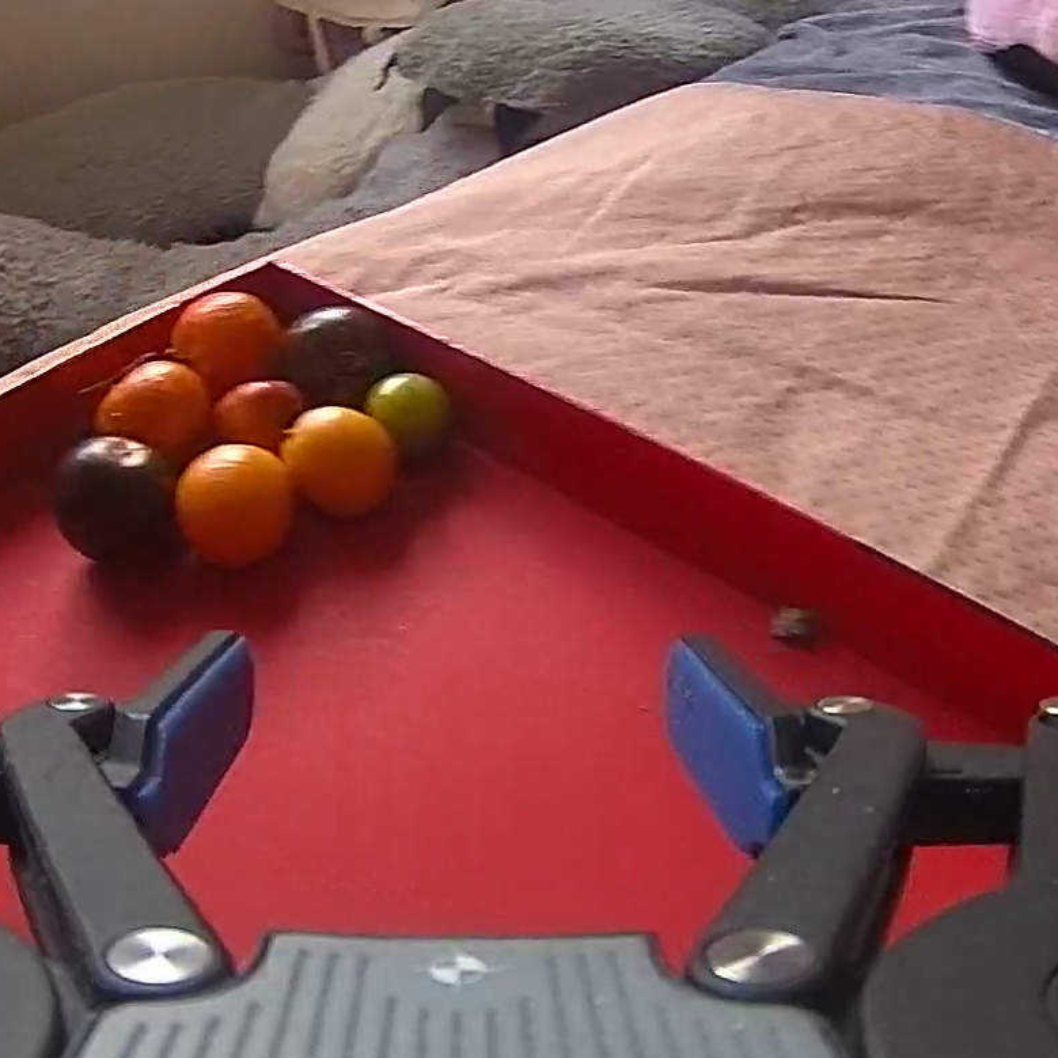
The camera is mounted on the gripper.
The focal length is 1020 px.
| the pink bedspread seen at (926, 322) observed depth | 14 inches |
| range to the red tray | 9 inches |
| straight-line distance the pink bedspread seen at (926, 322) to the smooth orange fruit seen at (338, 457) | 9 inches |
